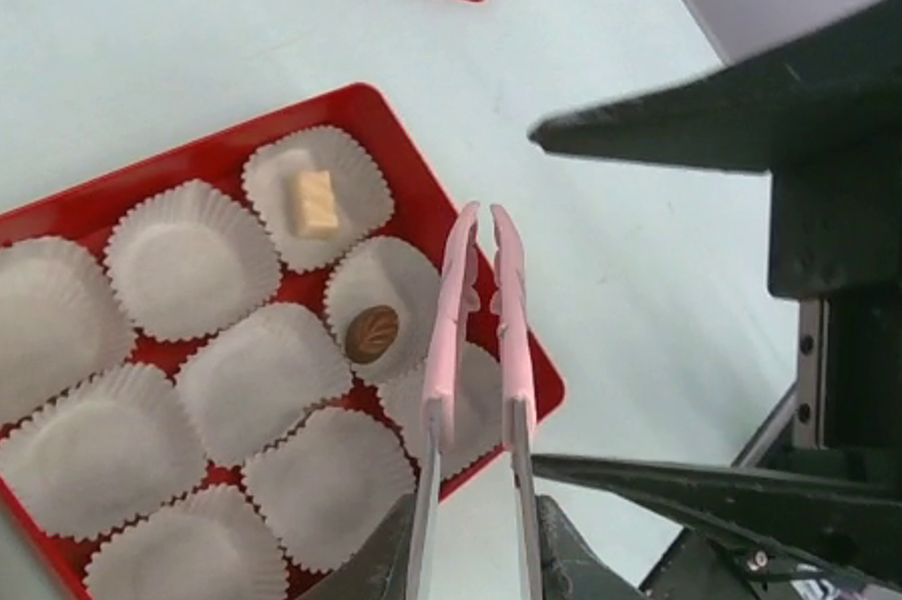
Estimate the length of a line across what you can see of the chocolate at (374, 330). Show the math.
True span ≈ 3.6 cm
Endpoints: (348, 357), (393, 312)
Span in pixels = √((393 − 348)² + (357 − 312)²) = 64 px
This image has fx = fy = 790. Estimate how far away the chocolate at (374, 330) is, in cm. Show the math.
Depth = focal length × true span ÷ span in pixels = 790 × 3.6 ÷ 64 = 44.4 cm
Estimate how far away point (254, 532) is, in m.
0.362
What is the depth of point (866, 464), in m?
0.199
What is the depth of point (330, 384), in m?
0.401
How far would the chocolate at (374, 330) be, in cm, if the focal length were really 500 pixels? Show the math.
Depth = focal length × true span ÷ span in pixels = 500 × 3.6 ÷ 64 = 28.1 cm
